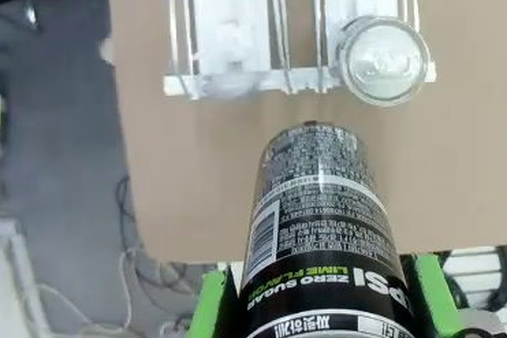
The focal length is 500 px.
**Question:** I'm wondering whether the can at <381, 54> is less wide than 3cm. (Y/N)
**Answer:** N

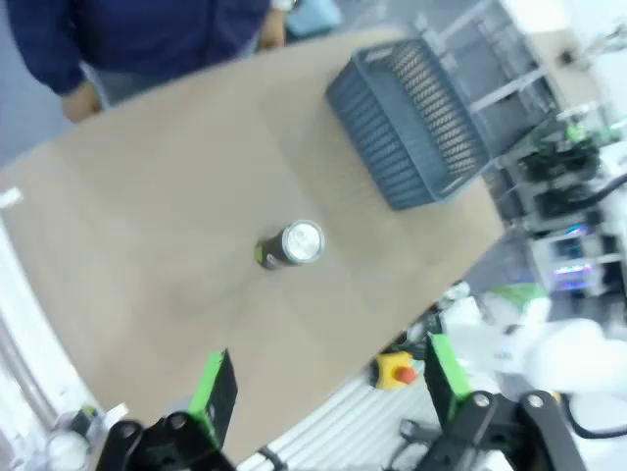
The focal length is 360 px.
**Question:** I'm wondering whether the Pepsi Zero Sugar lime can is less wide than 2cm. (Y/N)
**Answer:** N

